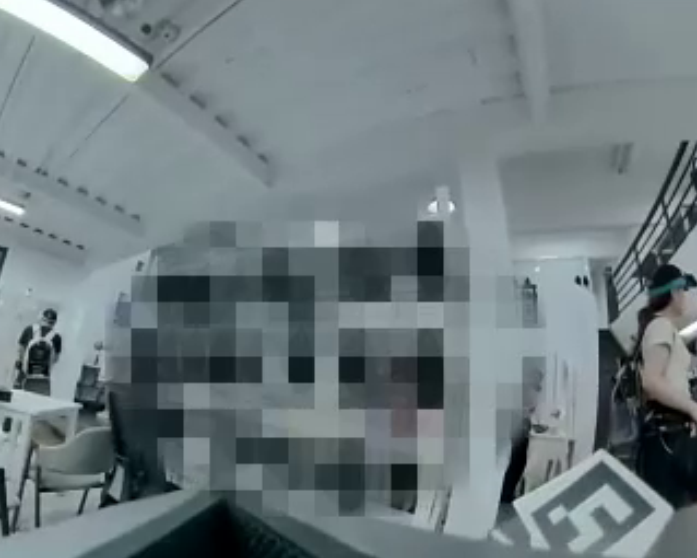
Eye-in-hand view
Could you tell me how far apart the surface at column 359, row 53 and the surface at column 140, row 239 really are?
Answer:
313 centimetres
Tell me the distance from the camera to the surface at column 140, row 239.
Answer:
343 centimetres
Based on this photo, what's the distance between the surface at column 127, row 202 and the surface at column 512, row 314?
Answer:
352 centimetres
